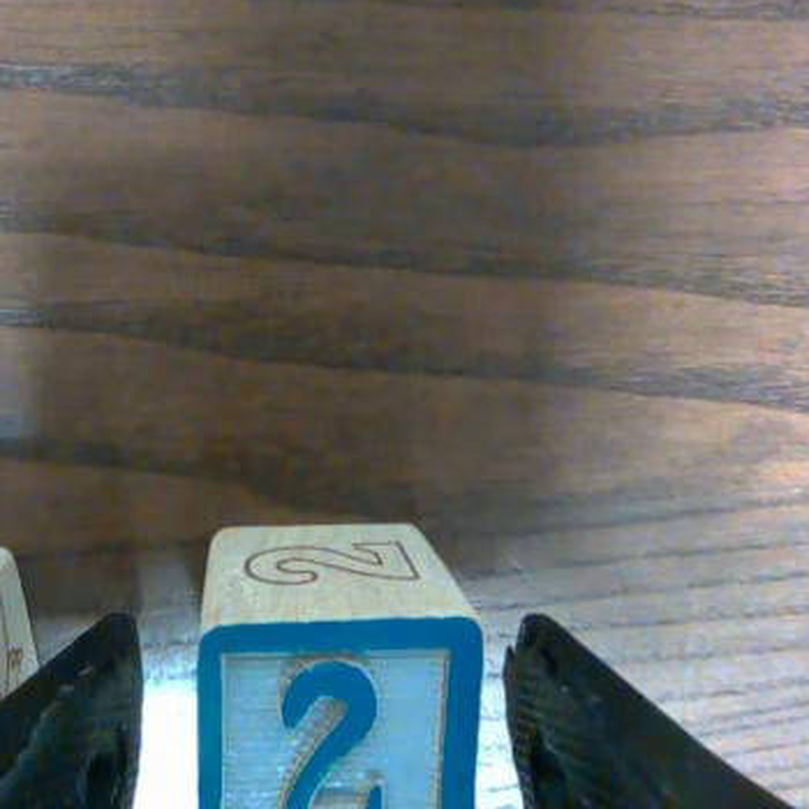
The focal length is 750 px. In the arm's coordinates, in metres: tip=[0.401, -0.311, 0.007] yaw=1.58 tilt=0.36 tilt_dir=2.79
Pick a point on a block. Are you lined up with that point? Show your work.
Block: at (343, 636)
Going straight down, the gripper lands at: (312, 659)
Offset right in the image ≈ 0.001 m
Offset up in the image ≈ 0.011 m
Image right, in the arm's axes = (cos(yaw), sin(yaw)) = (cos(1.58), sin(1.58)) = (-0.009, 1.000)
Image up, in the arm's axes = (-sin(yaw), cos(yaw)) = (-1.000, -0.009)
Move = offset right · image right + offset up · image up = 0.001 · (-0.009, 1.000) + 0.011 · (-1.000, -0.009) = (-0.011, 0.001) m
New position = tip + move = (0.401, -0.311) + (-0.011, 0.001) = (0.390, -0.310) m
Length of the move = √((-0.011)² + 0.001²) = 0.011 m
Lined up (within 0.02 m)? 0.011 < 0.02, so yes
